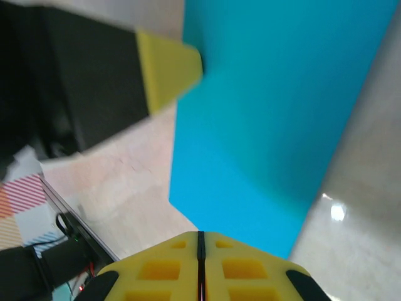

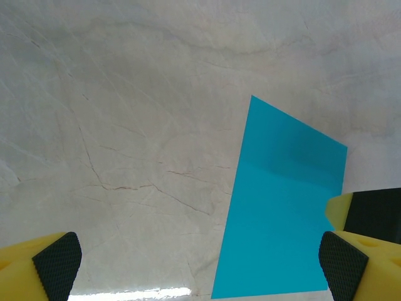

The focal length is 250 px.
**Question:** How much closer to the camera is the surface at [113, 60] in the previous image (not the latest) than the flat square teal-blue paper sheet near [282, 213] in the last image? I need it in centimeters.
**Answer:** 16.8

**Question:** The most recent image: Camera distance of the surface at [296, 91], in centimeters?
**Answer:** 27.7

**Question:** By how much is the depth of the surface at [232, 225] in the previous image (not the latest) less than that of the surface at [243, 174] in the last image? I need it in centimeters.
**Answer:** 8.8

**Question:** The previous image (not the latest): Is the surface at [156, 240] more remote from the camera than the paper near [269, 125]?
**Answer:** yes

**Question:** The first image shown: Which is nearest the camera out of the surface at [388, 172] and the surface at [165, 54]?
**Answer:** surface at [388, 172]

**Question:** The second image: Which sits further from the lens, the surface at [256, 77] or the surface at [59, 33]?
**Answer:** surface at [256, 77]

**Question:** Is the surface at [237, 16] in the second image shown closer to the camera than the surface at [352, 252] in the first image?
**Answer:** no

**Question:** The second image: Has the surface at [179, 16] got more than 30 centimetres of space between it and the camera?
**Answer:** no

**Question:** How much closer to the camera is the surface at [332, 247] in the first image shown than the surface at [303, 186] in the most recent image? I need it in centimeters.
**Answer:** 17.9

